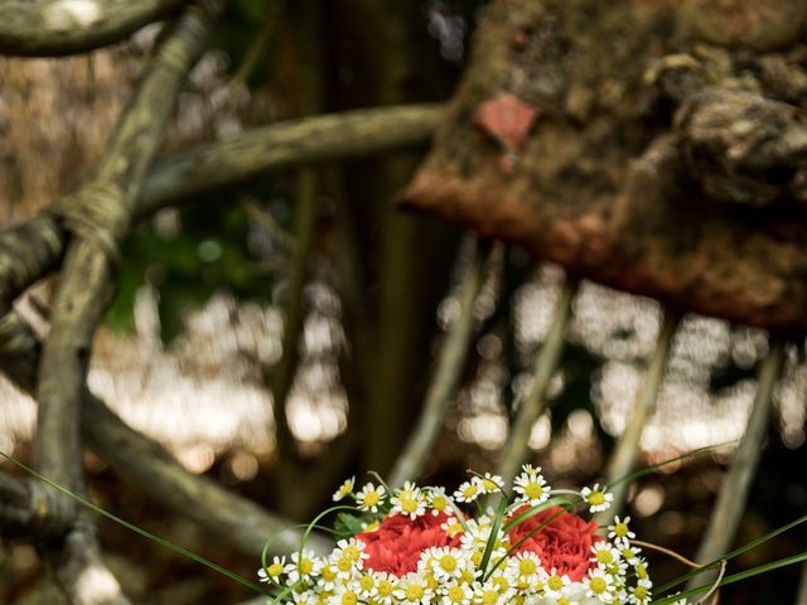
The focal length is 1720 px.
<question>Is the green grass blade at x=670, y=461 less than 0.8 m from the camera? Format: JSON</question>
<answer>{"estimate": false}</answer>
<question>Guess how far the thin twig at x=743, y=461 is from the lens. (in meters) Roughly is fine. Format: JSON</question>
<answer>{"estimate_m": 1.3}</answer>
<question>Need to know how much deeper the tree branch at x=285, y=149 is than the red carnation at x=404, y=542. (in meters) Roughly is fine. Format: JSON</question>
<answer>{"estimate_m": 0.4}</answer>
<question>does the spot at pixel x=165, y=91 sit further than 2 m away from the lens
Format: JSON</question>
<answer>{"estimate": false}</answer>
